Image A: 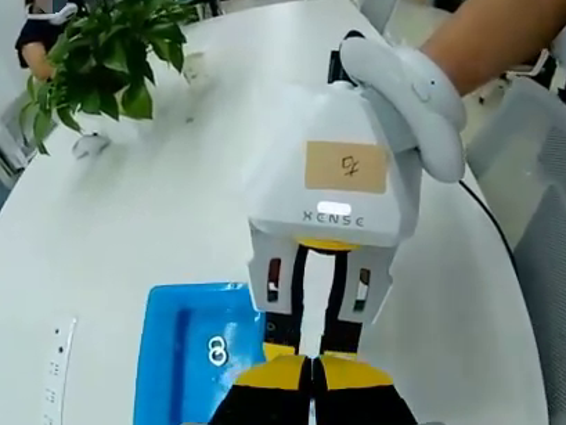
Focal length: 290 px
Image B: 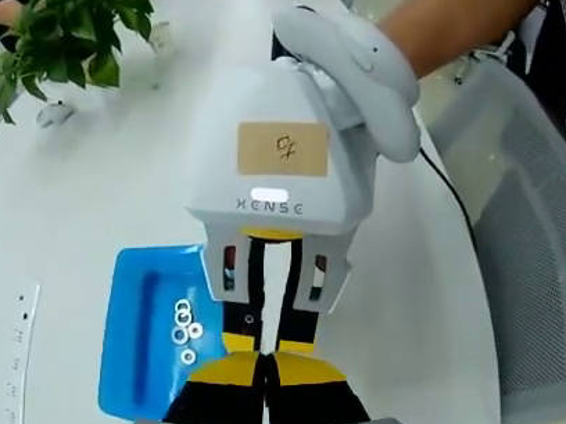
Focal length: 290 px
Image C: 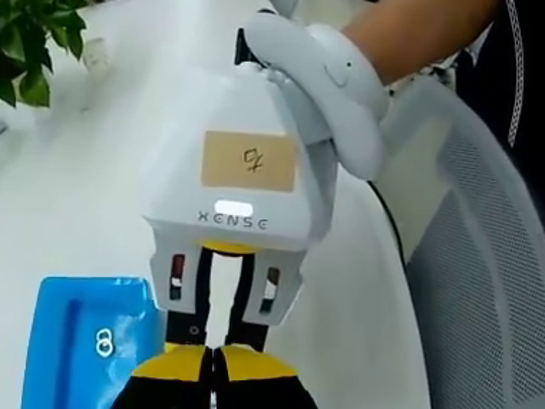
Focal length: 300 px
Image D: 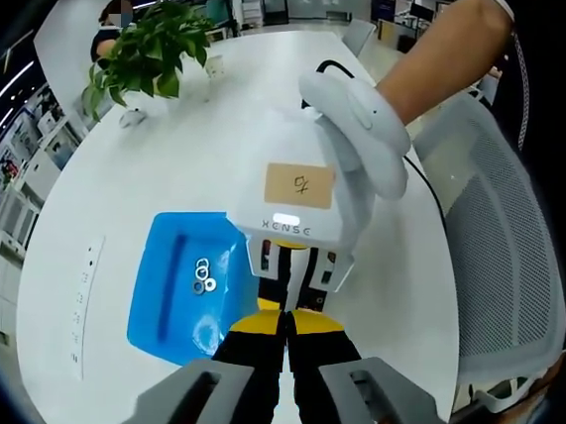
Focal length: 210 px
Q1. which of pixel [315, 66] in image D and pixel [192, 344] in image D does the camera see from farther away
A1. Pixel [315, 66] in image D.

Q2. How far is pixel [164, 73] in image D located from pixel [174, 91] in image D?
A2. It's about 6.0 cm.

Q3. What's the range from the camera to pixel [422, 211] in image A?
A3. Somewhere near 33.2 cm.

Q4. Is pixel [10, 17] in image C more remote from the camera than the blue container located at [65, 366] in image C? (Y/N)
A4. Y

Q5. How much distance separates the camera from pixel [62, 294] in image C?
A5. It's about 25.2 cm away.

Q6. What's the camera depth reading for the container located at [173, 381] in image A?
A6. It's 24.9 cm away.

